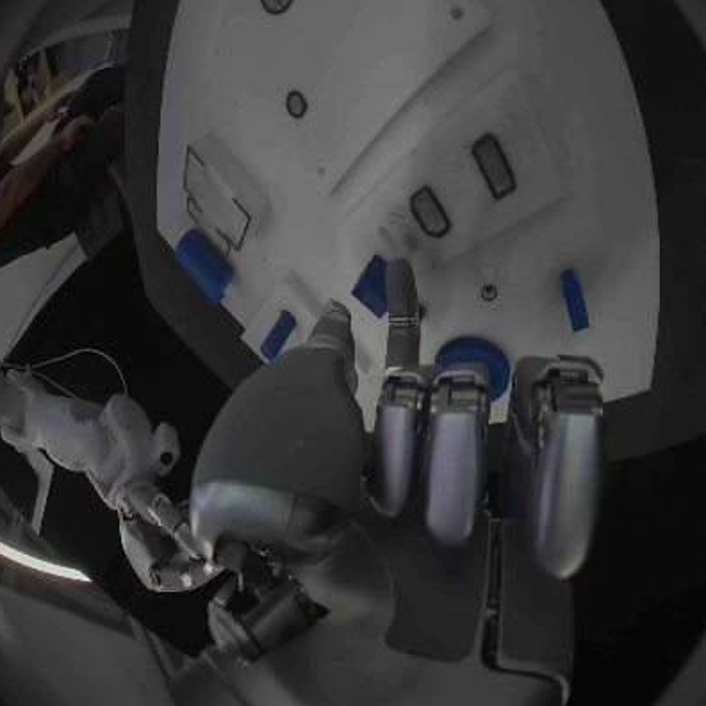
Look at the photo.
<question>Say the depth of the small blue peg at pixel (369,282).</question>
<answer>13.2 cm</answer>
<question>what depth is point (384,172) at</question>
<answer>11.4 cm</answer>
<question>Check: point (484,279) nearer than 9.3 cm to camera? Write 1 for yes and 0 for no.</question>
<answer>0</answer>
<question>Give me the depth of point (451,189).</question>
<answer>9.8 cm</answer>
